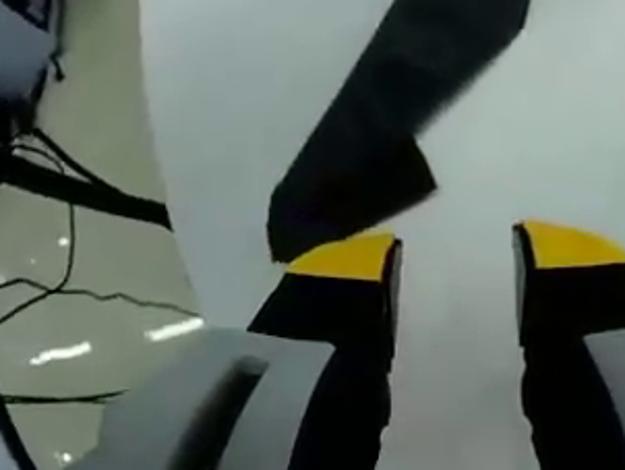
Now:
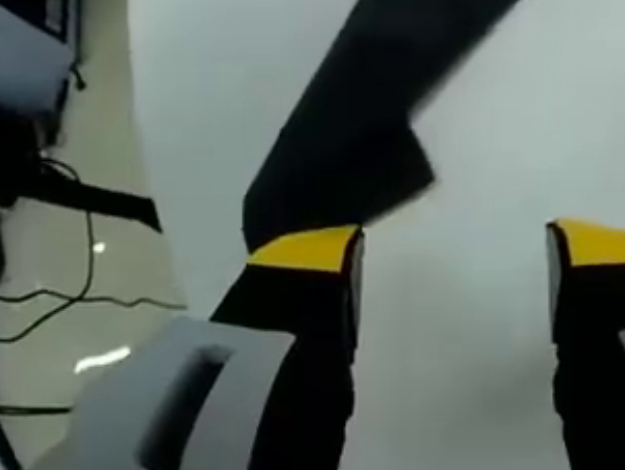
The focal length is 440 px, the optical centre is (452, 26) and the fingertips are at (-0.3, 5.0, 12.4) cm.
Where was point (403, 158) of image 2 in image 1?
[410, 171]
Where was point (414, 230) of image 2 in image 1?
[418, 236]
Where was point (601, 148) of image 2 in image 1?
[582, 169]
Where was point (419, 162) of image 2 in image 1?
[422, 173]
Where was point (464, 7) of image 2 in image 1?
[468, 41]
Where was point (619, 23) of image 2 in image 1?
[602, 62]
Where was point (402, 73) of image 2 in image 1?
[411, 97]
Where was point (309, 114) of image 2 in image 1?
[330, 131]
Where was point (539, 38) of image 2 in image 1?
[534, 70]
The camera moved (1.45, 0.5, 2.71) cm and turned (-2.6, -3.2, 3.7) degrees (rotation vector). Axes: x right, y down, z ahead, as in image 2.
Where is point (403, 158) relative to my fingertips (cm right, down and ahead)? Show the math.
In image 1: (410, 171)
Lens distortion: small
Corrected for the turn = (410, 171) rotated by (2.6, 3.2, -3.7) degrees = (444, 150)
Disparity in x = 444 - 403 = 41 px
Pixels from centre = 444 - 452 = -8 px
Depth = (focal length × move right - pixels from centre × move ahead) / disparity = (440 × 1.45 - (-8) × 2.71) / 41 = (638 - (-21.68)) / 41 = 659.68 / 41 = 16.1 cm
Right of the camera ≈ -1.9 cm
Down from the camera ≈ 5.0 cm
Offset = (right, down, depth) - fingertips = (-1.9, 5.0, 16.1) - (-0.3, 5.0, 12.4) = (-1.6, 0.0, 3.7) cm
Between the fingers? no
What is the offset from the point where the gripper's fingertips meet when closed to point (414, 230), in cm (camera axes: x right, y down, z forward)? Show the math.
In image 1: (418, 236)
Lens distortion: noticeable, but triangulation still works here
Corrected for the turn = (418, 236) rotated by (2.6, 3.2, -3.7) degrees = (456, 213)
Disparity in x = 456 - 414 = 42 px
Pixels from centre = 456 - 452 = 4 px
Depth = (focal length × move right - pixels from centre × move ahead) / disparity = (440 × 1.45 - 4 × 2.71) / 42 = (638 - 10.84) / 42 = 627.16 / 42 = 14.9 cm
Right of the camera ≈ -1.4 cm
Down from the camera ≈ 7.5 cm
Offset = (right, down, depth) - fingertips = (-1.4, 7.5, 14.9) - (-0.3, 5.0, 12.4) = (-1.1, 2.5, 2.5) cm
Between the fingers? no
